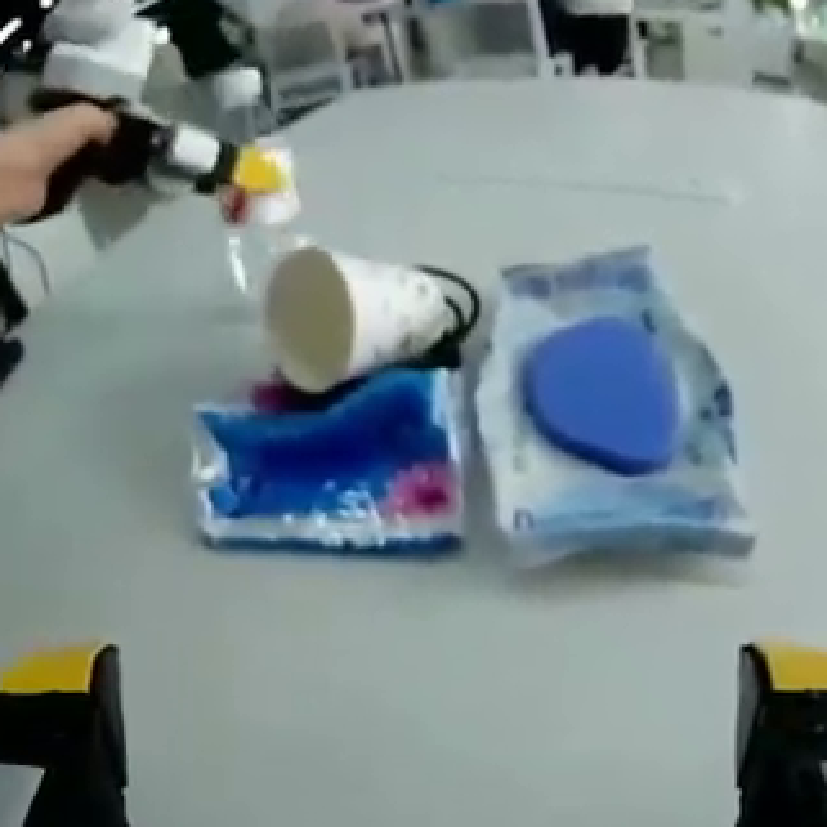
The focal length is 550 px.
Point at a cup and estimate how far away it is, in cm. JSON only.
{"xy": [349, 315], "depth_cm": 24.4}
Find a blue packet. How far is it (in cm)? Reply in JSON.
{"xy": [560, 503], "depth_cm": 21.6}
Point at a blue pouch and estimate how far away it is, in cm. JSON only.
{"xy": [354, 475], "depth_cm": 25.2}
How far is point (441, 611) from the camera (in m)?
0.206
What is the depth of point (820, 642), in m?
0.158
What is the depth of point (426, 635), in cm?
20.0
